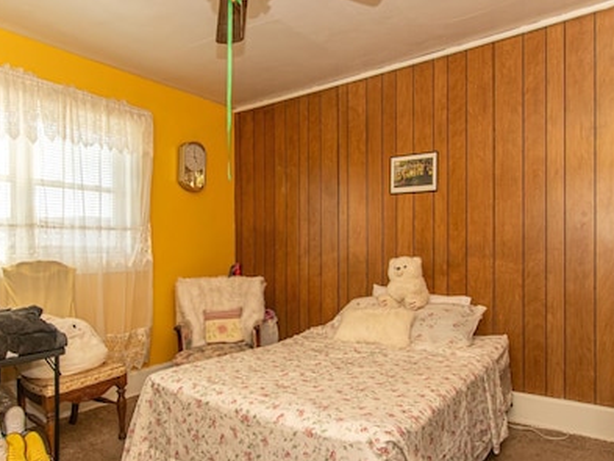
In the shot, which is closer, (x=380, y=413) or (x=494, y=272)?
(x=380, y=413)

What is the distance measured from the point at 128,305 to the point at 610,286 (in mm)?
3305

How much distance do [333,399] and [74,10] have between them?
2.65 m

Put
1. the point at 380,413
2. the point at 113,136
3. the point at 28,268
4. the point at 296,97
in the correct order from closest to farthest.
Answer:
the point at 380,413
the point at 28,268
the point at 113,136
the point at 296,97

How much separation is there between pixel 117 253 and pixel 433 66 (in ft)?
9.13

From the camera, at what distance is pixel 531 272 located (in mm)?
3144

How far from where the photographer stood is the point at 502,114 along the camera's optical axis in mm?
3288

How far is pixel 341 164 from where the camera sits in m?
4.01

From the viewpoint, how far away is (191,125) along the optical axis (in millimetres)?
4211

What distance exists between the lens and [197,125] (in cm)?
427

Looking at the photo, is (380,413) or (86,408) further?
(86,408)

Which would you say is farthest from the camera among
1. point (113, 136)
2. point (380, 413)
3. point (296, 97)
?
point (296, 97)

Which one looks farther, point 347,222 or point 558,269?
point 347,222

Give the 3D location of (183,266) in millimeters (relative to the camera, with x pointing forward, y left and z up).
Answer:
(4071, 1123, -332)

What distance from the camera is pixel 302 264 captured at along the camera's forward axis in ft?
13.8

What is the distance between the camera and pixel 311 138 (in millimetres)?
4192

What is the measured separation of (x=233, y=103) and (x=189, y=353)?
2503 millimetres

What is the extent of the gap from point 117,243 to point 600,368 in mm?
3406

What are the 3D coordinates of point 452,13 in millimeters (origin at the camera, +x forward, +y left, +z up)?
(2972, -880, 1322)

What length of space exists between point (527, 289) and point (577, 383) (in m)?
0.64

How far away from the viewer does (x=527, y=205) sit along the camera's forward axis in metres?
3.18

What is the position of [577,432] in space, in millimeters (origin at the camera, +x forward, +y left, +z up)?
(2891, -1669, -1259)

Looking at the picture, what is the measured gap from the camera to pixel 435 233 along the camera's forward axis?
353 centimetres
